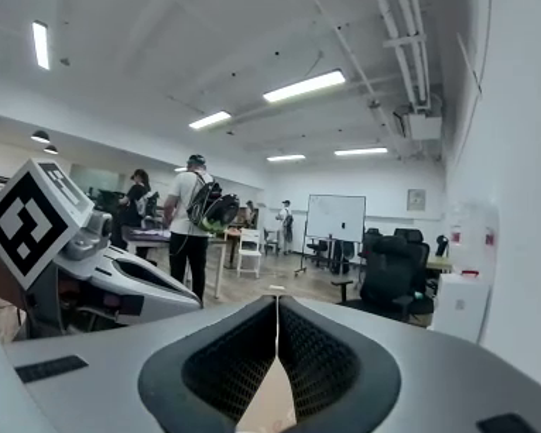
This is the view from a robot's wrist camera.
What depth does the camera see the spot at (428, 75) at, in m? Roughly 2.260 meters from the viewpoint.
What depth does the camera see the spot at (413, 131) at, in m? Roughly 3.084 meters from the viewpoint.
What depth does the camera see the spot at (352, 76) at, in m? Roughly 2.846 meters from the viewpoint.
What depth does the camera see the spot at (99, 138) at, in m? Roughly 4.073 meters from the viewpoint.
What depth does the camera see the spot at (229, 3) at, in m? Roughly 1.867 meters from the viewpoint.
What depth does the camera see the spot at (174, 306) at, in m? Roughly 0.184 meters from the viewpoint.
